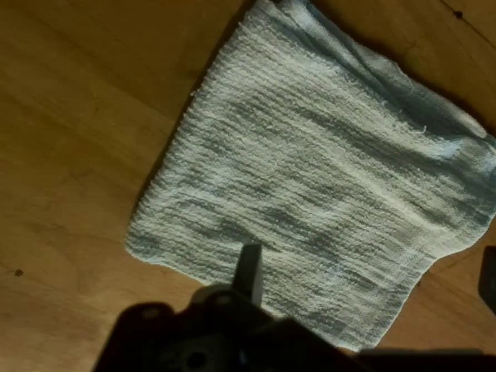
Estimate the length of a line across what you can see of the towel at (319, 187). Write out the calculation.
Real size ~ 21.2 cm
Endpoints: (187, 109), (439, 258)
Size in the image = sqrt((439 - 187)**2 + (258 - 109)**2) = 293 px
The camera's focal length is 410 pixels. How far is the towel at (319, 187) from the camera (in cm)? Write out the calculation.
Depth = focal length * real size / size in the image = 410 * 21.2 / 293 = 29.7 cm
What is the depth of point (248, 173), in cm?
27.0
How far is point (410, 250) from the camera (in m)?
0.307
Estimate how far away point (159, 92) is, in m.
0.254
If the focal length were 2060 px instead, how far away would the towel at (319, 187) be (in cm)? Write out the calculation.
Depth = focal length * real size / size in the image = 2060 * 21.2 / 293 = 149.1 cm
